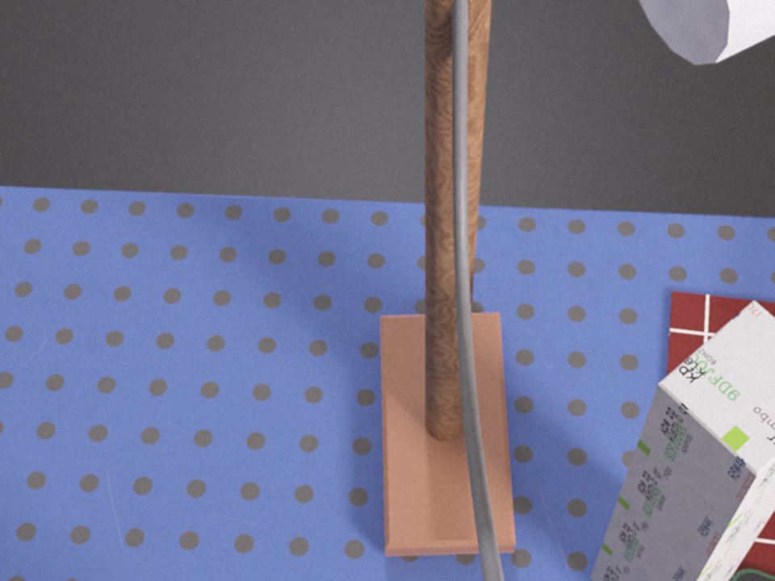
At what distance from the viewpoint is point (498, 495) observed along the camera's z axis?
1.992 ft

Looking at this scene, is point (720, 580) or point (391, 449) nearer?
point (720, 580)

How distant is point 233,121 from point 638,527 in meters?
1.41

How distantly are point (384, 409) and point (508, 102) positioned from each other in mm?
1283

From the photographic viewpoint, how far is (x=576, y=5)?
6.369ft

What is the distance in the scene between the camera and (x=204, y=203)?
27.59 inches

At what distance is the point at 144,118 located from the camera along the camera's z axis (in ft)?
6.12

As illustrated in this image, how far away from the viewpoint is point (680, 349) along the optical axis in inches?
25.69

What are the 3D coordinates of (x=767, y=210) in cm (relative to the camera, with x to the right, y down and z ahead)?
(48.3, -10.2, 177.4)

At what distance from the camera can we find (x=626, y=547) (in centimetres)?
54.0

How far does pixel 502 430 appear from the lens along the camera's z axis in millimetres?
622

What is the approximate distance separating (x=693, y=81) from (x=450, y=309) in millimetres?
1447

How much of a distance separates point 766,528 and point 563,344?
0.12 meters

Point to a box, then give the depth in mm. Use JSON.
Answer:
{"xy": [701, 464], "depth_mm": 438}

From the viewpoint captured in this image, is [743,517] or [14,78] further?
[14,78]

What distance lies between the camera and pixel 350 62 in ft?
6.24

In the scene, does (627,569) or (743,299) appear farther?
(743,299)

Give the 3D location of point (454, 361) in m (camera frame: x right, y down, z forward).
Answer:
(0.026, 0.028, 0.548)
